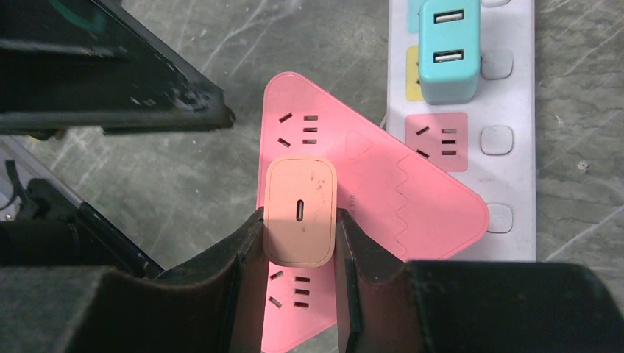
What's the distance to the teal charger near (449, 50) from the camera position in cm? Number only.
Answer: 13.9
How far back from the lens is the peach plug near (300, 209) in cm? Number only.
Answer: 13.2
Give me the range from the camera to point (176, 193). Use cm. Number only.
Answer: 29.3
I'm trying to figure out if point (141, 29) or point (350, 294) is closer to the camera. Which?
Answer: point (350, 294)
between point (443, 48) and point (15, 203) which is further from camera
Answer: point (15, 203)
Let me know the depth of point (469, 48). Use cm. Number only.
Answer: 14.0
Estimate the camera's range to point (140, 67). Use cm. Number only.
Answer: 11.4
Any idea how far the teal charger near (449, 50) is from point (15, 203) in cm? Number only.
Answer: 47.9
